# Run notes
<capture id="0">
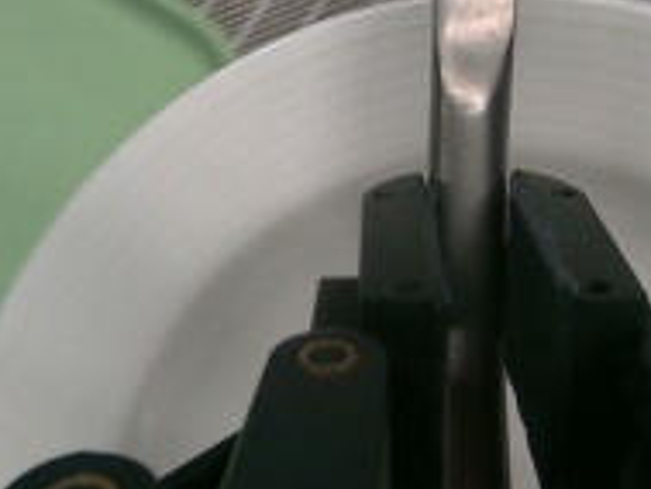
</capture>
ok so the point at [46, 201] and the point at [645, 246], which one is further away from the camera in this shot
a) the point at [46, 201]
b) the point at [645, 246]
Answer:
a)
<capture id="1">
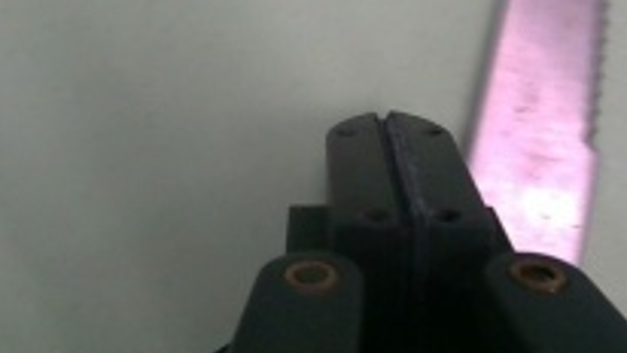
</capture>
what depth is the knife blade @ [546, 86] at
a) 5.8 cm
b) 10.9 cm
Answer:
b)
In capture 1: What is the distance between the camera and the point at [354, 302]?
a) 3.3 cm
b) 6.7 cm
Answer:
b)
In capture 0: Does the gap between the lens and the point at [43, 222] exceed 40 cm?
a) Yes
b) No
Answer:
b)
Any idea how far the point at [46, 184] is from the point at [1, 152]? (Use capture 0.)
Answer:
1.5 cm
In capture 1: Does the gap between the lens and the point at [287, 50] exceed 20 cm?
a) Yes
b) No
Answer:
b)
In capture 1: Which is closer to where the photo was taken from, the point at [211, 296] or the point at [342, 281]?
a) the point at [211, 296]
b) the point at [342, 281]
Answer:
b)
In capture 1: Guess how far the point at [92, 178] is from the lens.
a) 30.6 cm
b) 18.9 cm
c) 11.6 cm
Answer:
c)
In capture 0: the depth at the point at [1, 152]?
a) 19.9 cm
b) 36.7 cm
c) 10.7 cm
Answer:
a)
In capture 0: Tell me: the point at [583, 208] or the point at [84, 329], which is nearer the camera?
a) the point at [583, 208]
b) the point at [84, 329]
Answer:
a)
